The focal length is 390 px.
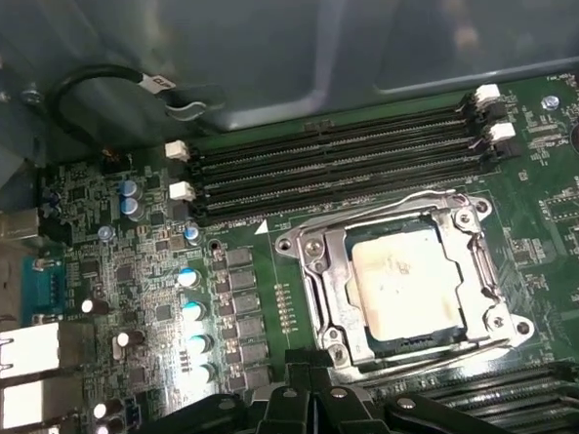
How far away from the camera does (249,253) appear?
0.176 metres

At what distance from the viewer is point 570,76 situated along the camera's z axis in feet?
0.671

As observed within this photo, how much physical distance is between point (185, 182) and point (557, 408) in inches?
7.19

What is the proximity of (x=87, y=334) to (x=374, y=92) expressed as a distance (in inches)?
6.87

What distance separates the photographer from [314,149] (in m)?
0.193

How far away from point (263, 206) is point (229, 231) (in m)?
0.020

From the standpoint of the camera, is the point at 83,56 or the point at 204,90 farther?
the point at 204,90

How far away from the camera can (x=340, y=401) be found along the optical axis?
0.108 meters

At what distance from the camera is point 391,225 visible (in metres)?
0.178

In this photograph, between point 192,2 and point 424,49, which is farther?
point 424,49

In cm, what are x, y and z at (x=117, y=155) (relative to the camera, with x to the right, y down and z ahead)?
(-8.3, -3.0, 18.5)

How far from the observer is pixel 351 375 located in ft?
0.535

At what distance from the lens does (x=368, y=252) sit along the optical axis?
0.172 meters

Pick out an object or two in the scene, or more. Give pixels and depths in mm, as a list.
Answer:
- socket (402, 274): 169 mm
- green circuit board (120, 263): 180 mm

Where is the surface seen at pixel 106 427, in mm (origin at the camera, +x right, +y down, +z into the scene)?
(-72, 83, 150)

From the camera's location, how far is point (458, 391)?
0.527 ft

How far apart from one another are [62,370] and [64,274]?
0.048 metres

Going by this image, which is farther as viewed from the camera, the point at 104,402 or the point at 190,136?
the point at 190,136
